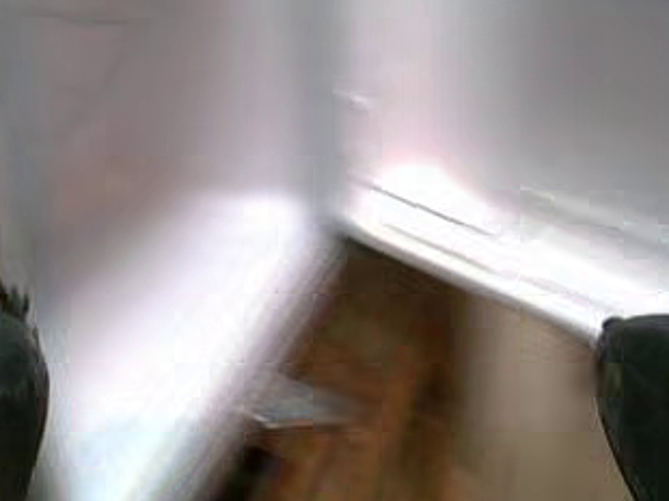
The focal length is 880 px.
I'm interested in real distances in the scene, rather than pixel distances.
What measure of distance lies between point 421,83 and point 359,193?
7.7cm

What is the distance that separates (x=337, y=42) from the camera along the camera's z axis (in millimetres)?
484

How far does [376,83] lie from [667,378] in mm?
415

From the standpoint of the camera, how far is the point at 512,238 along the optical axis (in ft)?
1.520

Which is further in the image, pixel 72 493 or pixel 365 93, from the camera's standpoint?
pixel 365 93

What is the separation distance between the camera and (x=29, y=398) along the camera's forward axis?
0.281 ft

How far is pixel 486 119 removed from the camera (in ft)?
1.534

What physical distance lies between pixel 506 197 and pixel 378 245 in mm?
78

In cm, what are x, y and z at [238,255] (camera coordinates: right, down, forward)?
(-5.8, 0.4, 52.7)

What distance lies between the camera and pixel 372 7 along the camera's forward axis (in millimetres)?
470

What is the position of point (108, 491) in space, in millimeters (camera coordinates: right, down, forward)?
(-94, 101, 359)

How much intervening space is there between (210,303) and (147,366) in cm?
6.2

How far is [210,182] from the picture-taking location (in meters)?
0.585

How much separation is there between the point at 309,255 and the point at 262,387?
102 mm

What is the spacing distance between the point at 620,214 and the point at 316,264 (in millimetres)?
178

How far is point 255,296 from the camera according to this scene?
49.0 centimetres

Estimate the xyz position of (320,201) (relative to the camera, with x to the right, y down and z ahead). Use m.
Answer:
(-0.009, -0.029, 0.540)

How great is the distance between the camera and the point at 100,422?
0.399 m

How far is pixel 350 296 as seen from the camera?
563mm

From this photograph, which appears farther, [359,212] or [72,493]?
[359,212]
